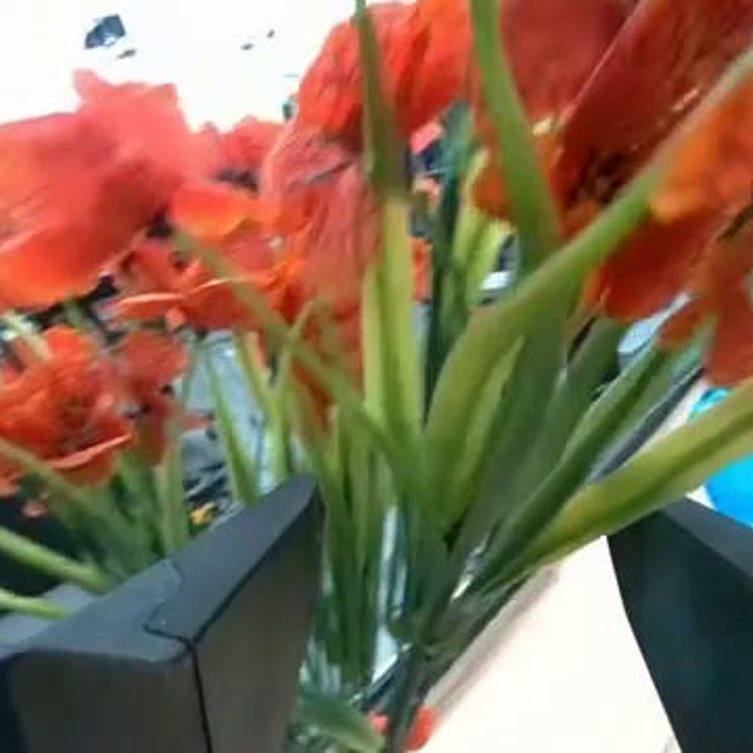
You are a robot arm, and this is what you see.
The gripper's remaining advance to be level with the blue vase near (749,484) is 328 mm.
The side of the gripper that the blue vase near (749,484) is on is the right.
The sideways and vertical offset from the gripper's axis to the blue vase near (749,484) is 232 mm right and 175 mm down.
